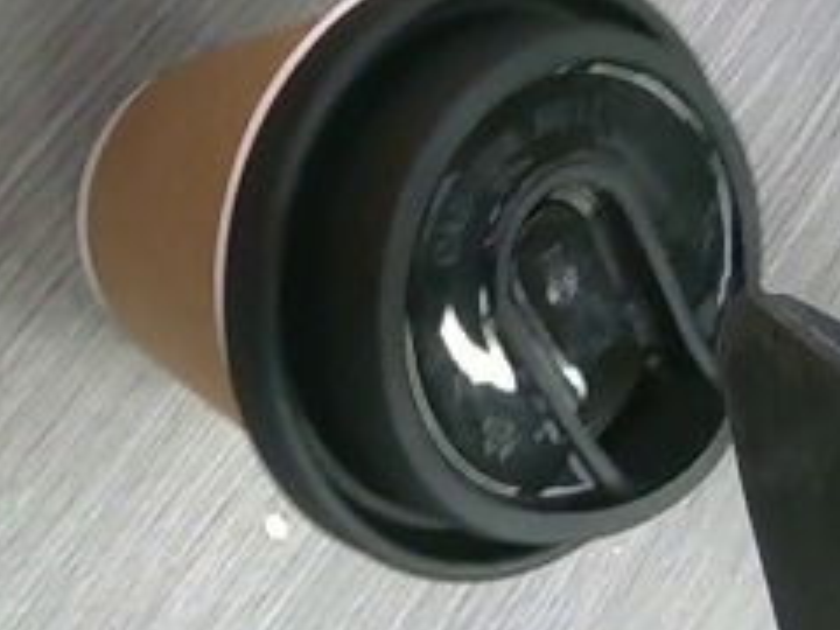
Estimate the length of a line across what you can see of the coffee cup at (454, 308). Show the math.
Real size: about 8.1 cm
Edge pixels: (331, 8), (555, 555)
Apparent size = sqrt((555 - 331)^2 + (555 - 8)^2) = 591 px
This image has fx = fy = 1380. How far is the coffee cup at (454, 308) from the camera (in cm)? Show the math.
Depth = focal length * real size / apparent size = 1380 * 8.1 / 591 = 18.9 cm
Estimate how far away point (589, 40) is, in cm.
18.9
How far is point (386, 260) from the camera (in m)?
0.17
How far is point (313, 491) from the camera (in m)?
0.18
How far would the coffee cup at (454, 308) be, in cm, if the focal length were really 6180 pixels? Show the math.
Depth = focal length * real size / apparent size = 6180 * 8.1 / 591 = 84.7 cm
